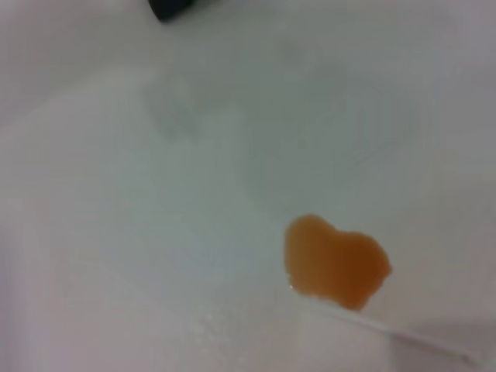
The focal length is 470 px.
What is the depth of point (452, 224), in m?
0.259
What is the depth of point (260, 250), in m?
0.258
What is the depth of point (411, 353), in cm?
23.8
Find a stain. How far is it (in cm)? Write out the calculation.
Position in the image: (339, 266)
Endpoints: (285, 245), (381, 283)
Size in pixels = √((381 − 285)² + (283 − 245)²) = 103 px
Physical size ≈ 5.5 cm
Depth = focal length × physical size / size in pixels = 470 × 5.5 / 103 = 25.1 cm
